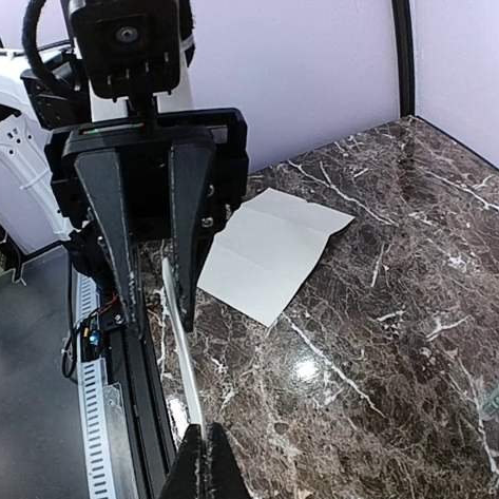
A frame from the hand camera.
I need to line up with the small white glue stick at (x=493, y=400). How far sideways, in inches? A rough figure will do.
12 inches right.
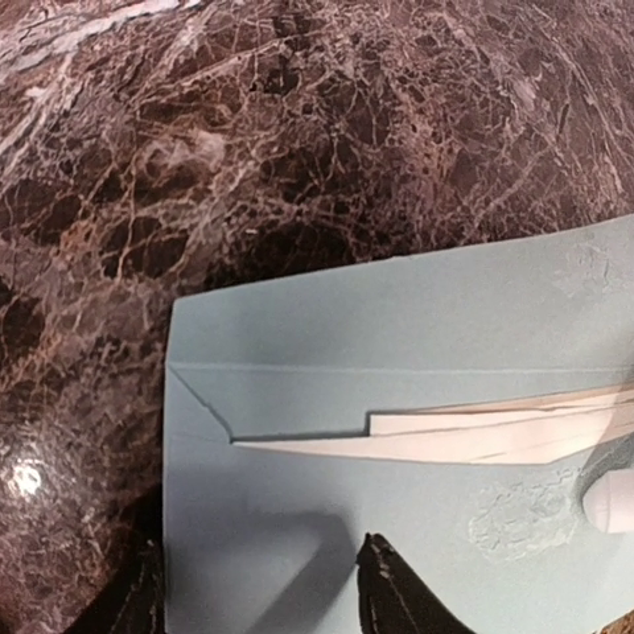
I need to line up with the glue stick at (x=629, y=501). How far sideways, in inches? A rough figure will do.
4 inches right.
